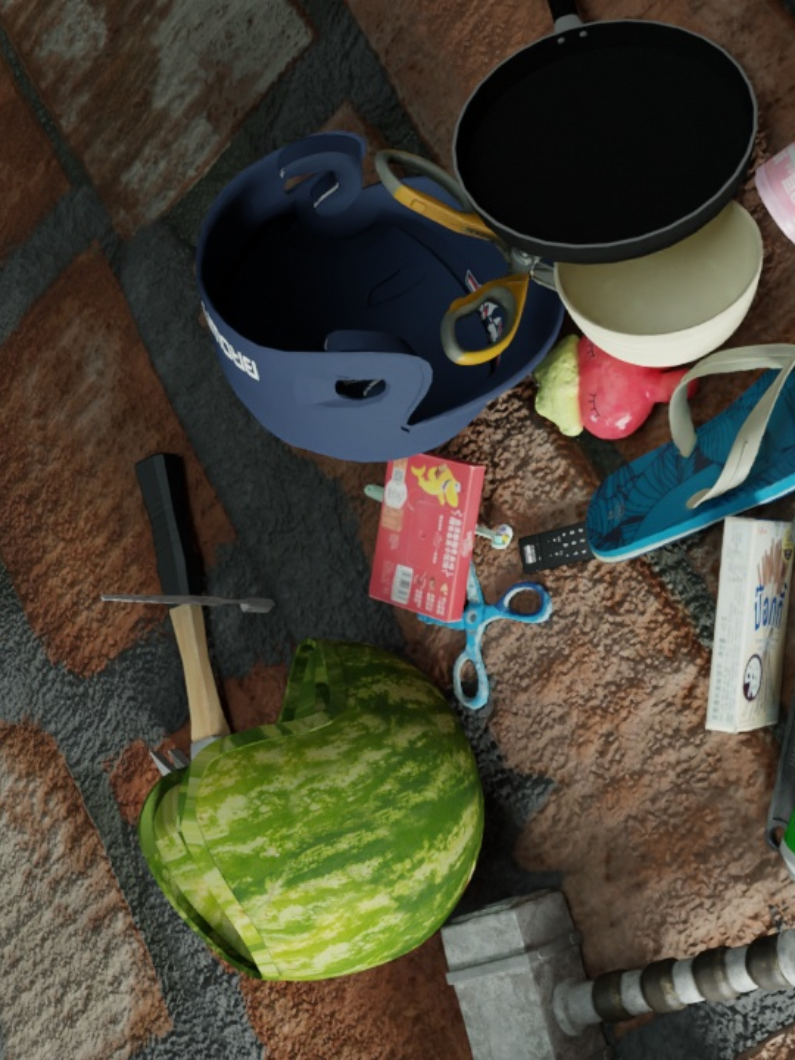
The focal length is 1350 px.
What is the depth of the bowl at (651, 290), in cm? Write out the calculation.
Opposite edges: (567, 314), (763, 244)
Real size across the view ≈ 15.3 cm
Size in pixels = √((763 − 567)² + (314 − 244)²) = 208 px
Distance = focal length × real size ÷ size in pixels = 1350 × 15.3 ÷ 208 = 99.3 cm
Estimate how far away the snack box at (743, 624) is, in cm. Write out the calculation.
Opposite edges: (760, 519), (740, 732)
Real size across the view ≈ 15.3 cm
Size in pixels = √((760 − 740)² + (732 − 519)²) = 214 px
Distance = focal length × real size ÷ size in pixels = 1350 × 15.3 ÷ 214 = 96.5 cm
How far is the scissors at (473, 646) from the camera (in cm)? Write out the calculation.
Opposite edges: (540, 584), (456, 700)
Real size across the view ≈ 11.8 cm
Size in pixels = √((540 − 456)² + (700 − 584)²) = 143 px
Distance = focal length × real size ÷ size in pixels = 1350 × 11.8 ÷ 143 = 111.4 cm
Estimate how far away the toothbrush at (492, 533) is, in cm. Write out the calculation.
Opposite edges: (364, 494), (513, 540)
Real size across the view ≈ 13.2 cm
Size in pixels = √((513 − 364)² + (540 − 494)²) = 156 px
Distance = focal length × real size ÷ size in pixels = 1350 × 13.2 ÷ 156 = 114.2 cm
